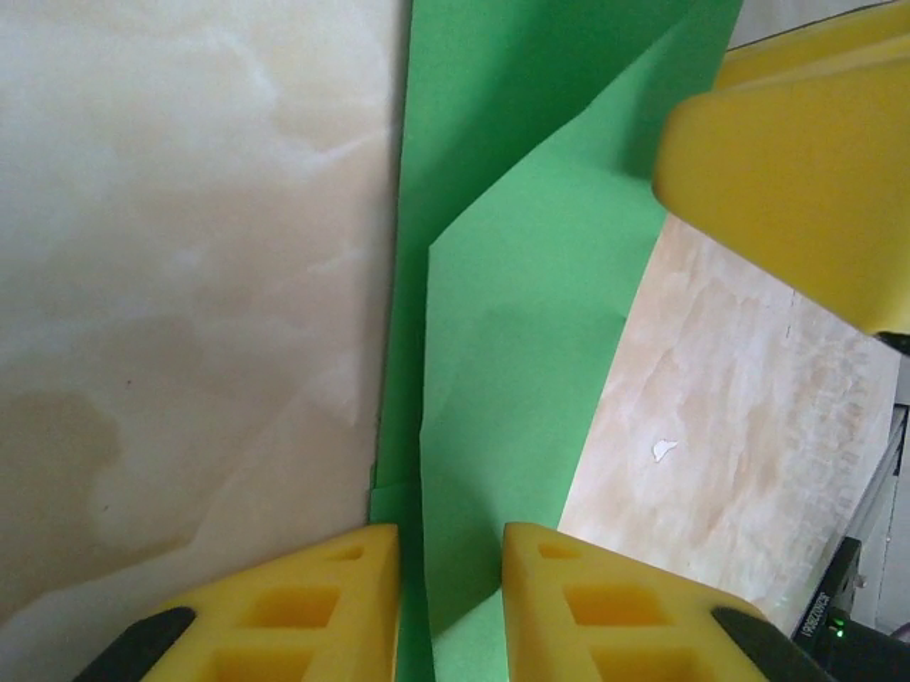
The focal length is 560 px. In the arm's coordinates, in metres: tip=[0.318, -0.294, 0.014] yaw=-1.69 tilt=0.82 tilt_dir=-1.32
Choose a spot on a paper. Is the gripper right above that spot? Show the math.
Paper: at (548, 226)
Where the gripper would land: (445, 547)
Error right in the image ≈ 0.017 m
Error up in the image ≈ 0.053 m
Image right, in the arm's axes = (cos(yaw), sin(yaw)) = (cos(-1.69), sin(-1.69)) = (-0.119, -0.993)
Image up, in the arm's axes = (-sin(yaw), cos(yaw)) = (0.993, -0.119)
Move = error right · image right + error up · image up = 0.017 · (-0.119, -0.993) + 0.053 · (0.993, -0.119) = (0.051, -0.023) m
Goal = tip + move = (0.318, -0.294) + (0.051, -0.023) = (0.369, -0.317) m
Length of the move = √(0.051² + (-0.023)²) = 0.056 m
Lined up (within 0.02 m)? 0.056 ≥ 0.02, so no
